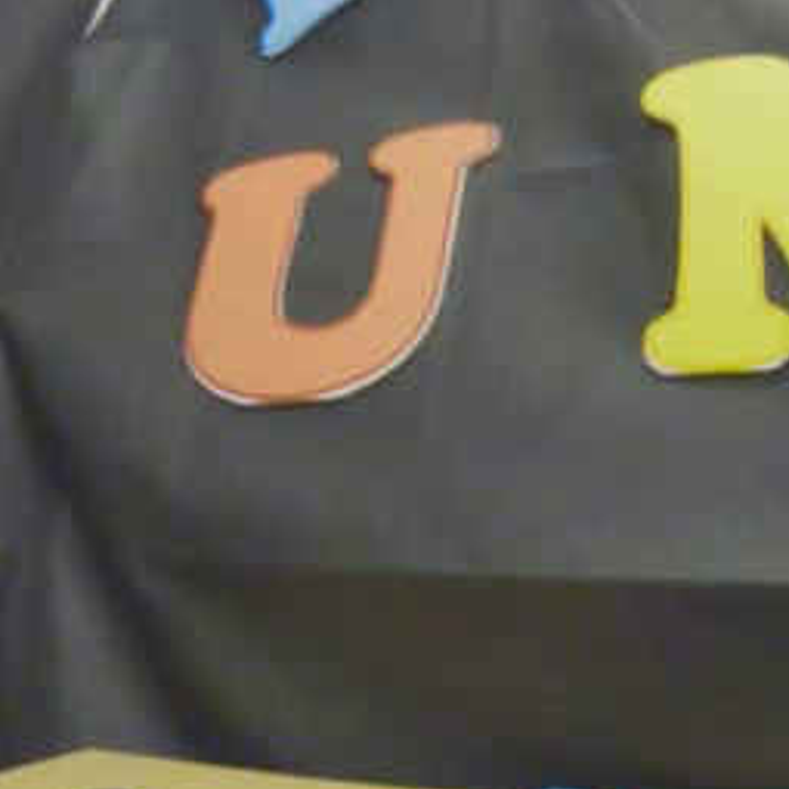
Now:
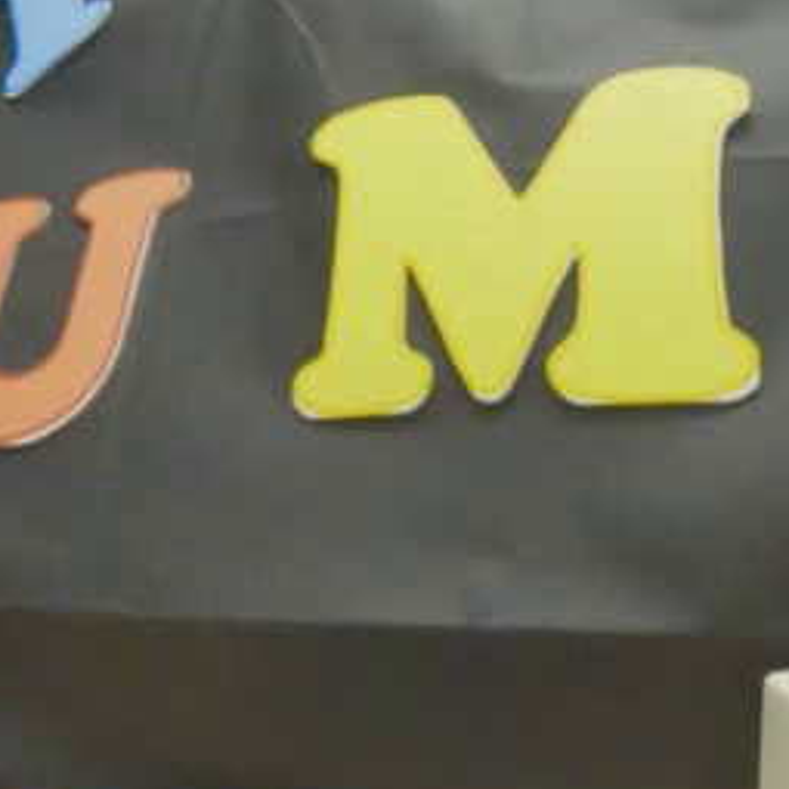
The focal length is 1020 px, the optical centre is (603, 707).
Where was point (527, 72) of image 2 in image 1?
out of view
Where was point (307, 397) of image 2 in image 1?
[661, 352]
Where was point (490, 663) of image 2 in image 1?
out of view
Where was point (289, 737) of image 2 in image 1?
[643, 701]
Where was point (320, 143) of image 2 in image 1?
[651, 99]
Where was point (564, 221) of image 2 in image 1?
out of view
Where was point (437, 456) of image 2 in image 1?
out of view
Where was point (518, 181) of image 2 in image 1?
out of view
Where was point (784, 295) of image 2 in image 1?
out of view
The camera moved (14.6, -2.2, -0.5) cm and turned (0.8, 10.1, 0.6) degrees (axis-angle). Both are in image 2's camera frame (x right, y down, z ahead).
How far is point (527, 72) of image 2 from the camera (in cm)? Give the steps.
In image 1: out of view, so can't triangulate
Depth ≈ 68.7 cm
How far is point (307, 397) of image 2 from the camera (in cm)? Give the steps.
In image 1: (661, 352)
Lens distortion: too large to triangulate
Depth ≈ 76.8 cm
